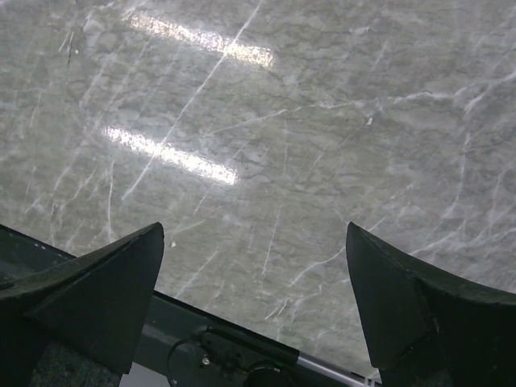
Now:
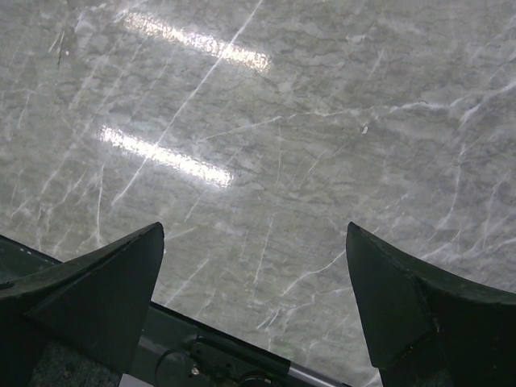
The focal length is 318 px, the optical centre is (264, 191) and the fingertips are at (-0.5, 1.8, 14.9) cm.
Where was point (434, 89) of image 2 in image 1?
[438, 78]
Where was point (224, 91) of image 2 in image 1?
[230, 86]
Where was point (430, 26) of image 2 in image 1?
[433, 16]
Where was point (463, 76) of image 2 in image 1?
[467, 66]
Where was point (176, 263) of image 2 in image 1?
[185, 255]
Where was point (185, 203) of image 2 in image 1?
[193, 197]
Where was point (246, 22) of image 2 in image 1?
[250, 17]
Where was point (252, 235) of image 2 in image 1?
[260, 227]
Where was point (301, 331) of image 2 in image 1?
[309, 321]
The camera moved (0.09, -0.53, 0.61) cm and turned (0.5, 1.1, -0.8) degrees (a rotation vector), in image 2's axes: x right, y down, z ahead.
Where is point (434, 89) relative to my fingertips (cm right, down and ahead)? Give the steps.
Same point in image 1: (438, 78)
Lens distortion: small
Without the rotation = (438, 78) rotated by (-0.5, -1.1, 0.8) degrees = (431, 85)
Disparity in y = 85 − 89 = -4 px, too small to triangulate
Estimated depth ≈ 28.7 cm
Right of the camera ≈ 15.5 cm
Down from the camera ≈ -9.4 cm
From the fingertips = (right, down, depth) − fingertips = (15.5, -9.4, 28.7) − (-0.5, 1.8, 14.9) = (16.0, -11.2, 13.8) cm
Is that point where the fingertips would close? no
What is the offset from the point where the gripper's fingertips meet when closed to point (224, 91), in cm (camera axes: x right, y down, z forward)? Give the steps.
Same point in image 1: (230, 86)
Lens distortion: small
Without the rotation = (230, 86) rotated by (-0.5, -1.1, 0.8) degrees = (225, 88)
Disparity in y = 88 − 91 = -3 px, too small to triangulate
Estimated depth ≈ 32.2 cm
Right of the camera = (x − centre x) × depth ÷ focal length = (224 − 264) × 32.2 ÷ 318 = -4.1 cm
Down from the camera = (y − centre y) × depth ÷ focal length = (91 − 191) × 32.2 ÷ 318 = -10.1 cm
From the fingertips = (right, down, depth) − fingertips = (-4.1, -10.1, 32.2) − (-0.5, 1.8, 14.9) = (-3.6, -11.9, 17.3) cm
Is that point where the fingertips would close? no
